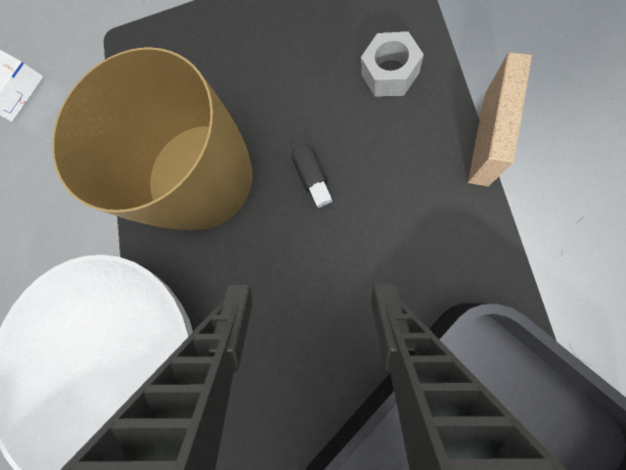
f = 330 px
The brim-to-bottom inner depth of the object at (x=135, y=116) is 7.9cm.
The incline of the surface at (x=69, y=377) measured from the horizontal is 42 degrees.
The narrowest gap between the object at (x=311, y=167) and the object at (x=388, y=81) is 6.4cm.
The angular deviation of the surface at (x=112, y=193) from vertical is 4 degrees.
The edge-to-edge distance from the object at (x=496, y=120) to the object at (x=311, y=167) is 9.7cm.
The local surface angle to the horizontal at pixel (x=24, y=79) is 90 degrees.
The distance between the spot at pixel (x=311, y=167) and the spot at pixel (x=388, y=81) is 8.3cm.
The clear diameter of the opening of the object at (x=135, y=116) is 9.7cm.
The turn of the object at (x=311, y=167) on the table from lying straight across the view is 67 degrees.
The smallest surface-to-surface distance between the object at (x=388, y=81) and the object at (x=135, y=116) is 10.4cm.
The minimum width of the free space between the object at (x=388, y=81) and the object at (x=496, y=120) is 5.1cm.
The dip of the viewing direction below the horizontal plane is 76 degrees.
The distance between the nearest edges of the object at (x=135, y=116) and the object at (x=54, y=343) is 2.5cm.
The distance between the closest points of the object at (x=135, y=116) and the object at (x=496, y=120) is 15.3cm.
